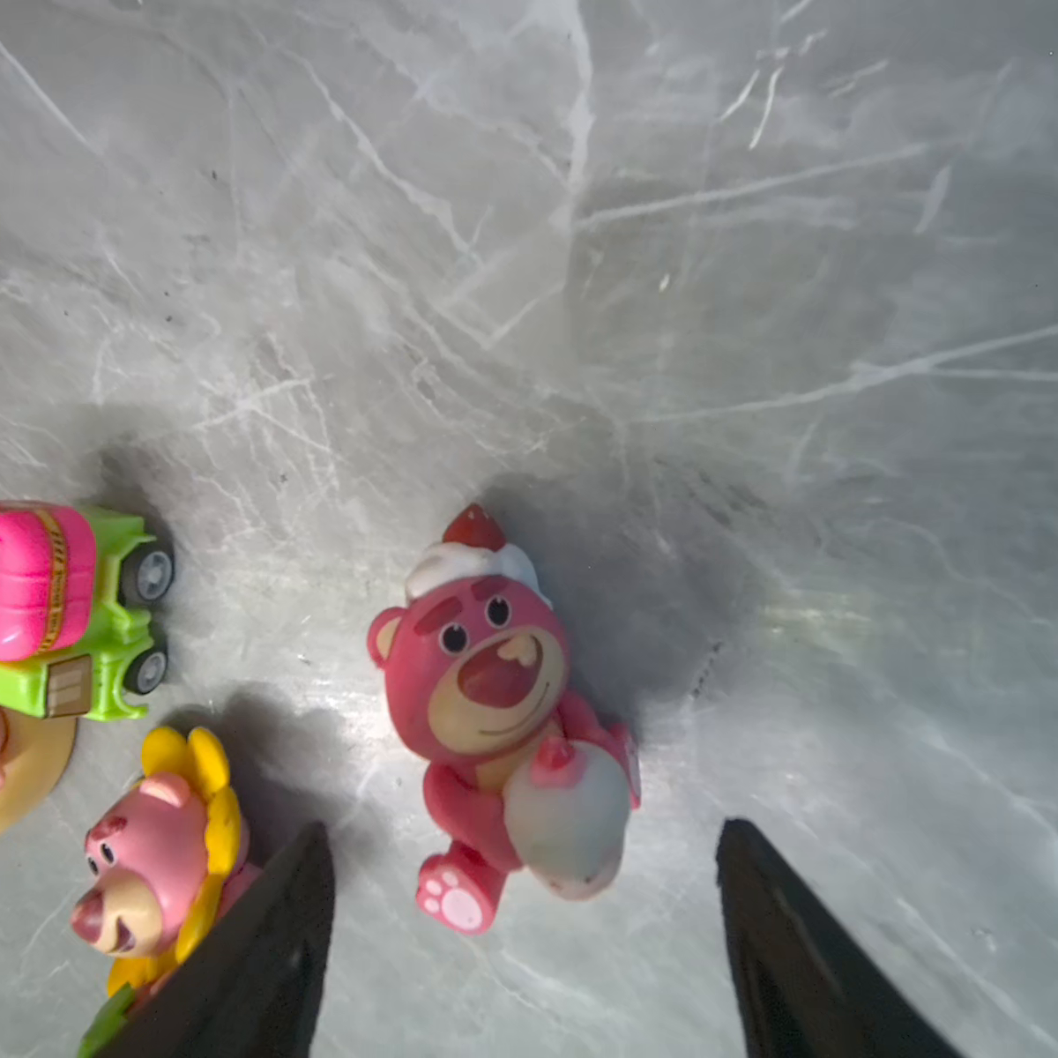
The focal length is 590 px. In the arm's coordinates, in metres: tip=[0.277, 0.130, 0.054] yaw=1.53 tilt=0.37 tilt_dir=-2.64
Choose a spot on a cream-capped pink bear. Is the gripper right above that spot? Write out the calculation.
Cream-capped pink bear: pixel (487, 677)
Going straight down, the gripper lands at: (525, 825)
Offset right in the picture ≈ -0.008 m
Offset up in the picture ≈ 0.022 m
Picture right, in the arm's axes = (cos(yaw), sin(yaw)) = (cos(1.53), sin(1.53)) = (0.041, 0.999)
Picture up, in the arm's axes = (-sin(yaw), cos(yaw)) = (-0.999, 0.041)
Move = offset right * picture right + offset up * picture up = -0.008 * (0.041, 0.999) + 0.022 * (-0.999, 0.041) = (-0.022, -0.007) m
Goal = tip + move = (0.277, 0.130) + (-0.022, -0.007) = (0.255, 0.123) m
Distance to move = sqrt((-0.022)^2 + (-0.007)^2) = 0.023 m
Lined up (within 0.02 m)? 0.023 >= 0.02, so no
